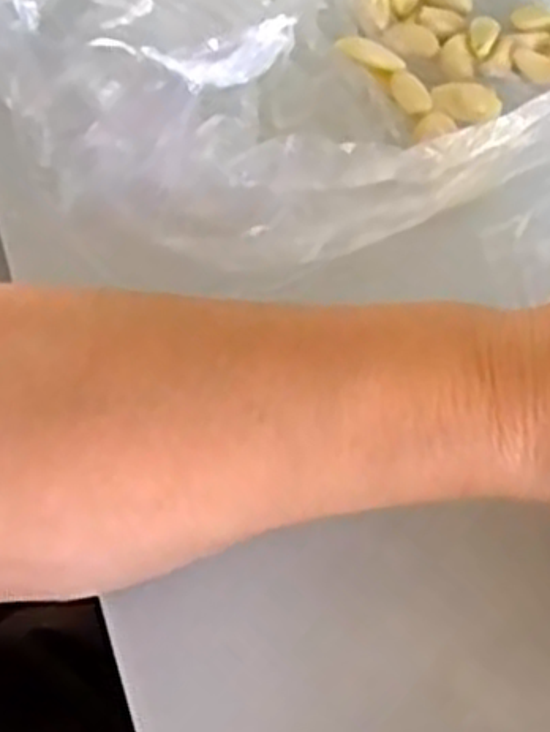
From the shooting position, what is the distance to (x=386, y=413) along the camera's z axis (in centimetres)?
24.0

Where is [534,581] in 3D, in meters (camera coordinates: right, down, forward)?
(0.071, 0.059, 0.285)

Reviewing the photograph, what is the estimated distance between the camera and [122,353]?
0.848ft

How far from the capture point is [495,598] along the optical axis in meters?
0.285

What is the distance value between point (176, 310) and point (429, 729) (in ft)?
0.407

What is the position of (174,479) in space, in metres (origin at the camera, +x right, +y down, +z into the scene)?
(-0.023, 0.026, 0.248)

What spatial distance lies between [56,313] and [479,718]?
0.487ft

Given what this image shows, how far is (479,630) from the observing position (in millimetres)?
281

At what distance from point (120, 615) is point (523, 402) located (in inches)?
4.68

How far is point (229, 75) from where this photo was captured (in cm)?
26.3

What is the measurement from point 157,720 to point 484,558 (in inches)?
3.78

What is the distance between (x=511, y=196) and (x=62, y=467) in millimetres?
162

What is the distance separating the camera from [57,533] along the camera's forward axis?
0.252m

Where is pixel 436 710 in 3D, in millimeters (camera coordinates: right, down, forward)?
(42, 89, 271)

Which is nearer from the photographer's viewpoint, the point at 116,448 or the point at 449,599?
the point at 116,448

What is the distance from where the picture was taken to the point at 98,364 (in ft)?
0.846

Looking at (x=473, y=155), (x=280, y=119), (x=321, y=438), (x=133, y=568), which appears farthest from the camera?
(x=280, y=119)

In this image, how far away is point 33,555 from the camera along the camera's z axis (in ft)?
0.838

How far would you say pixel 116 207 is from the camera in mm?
308

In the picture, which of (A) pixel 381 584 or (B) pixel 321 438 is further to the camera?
(A) pixel 381 584

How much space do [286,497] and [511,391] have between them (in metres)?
0.058

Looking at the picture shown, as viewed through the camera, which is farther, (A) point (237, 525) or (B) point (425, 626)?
(B) point (425, 626)

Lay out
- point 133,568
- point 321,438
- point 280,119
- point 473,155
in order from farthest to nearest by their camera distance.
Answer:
point 280,119
point 473,155
point 133,568
point 321,438
